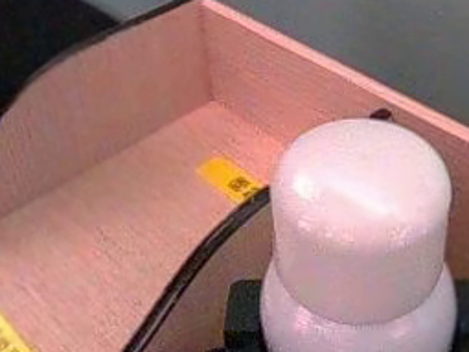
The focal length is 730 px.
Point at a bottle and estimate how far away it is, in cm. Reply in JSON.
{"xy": [357, 286], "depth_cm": 12.7}
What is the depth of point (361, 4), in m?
0.384
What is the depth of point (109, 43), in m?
0.287
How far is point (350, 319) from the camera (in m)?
0.133
